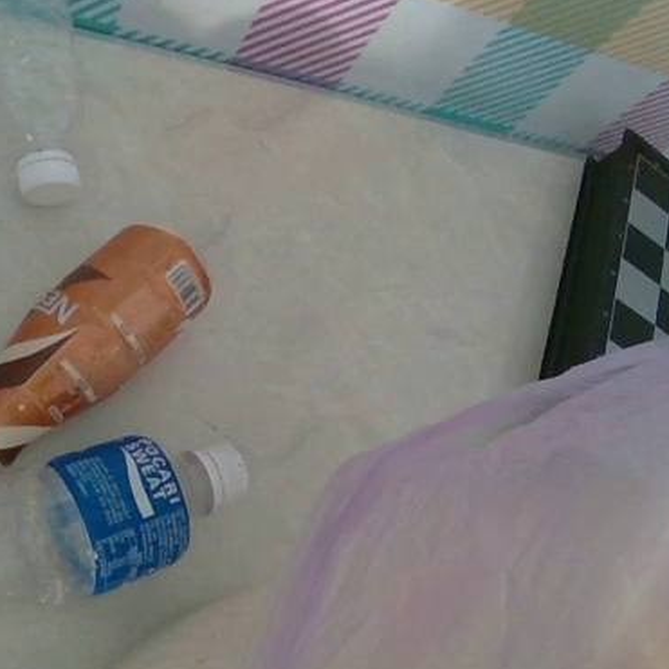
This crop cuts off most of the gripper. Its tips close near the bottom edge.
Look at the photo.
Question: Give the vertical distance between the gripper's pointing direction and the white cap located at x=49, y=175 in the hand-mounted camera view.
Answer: Jog 13 mm up.

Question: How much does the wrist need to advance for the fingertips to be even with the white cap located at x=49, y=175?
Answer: Approx. 321 mm.

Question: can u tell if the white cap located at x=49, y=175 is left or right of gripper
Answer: Going by the photo, left.

